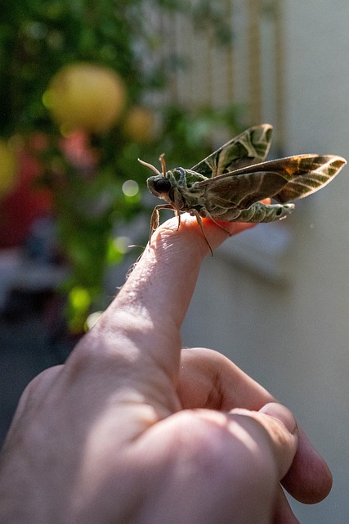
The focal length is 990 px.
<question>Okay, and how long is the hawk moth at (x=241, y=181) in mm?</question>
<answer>54</answer>
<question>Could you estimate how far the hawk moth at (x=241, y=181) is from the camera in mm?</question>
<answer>265</answer>
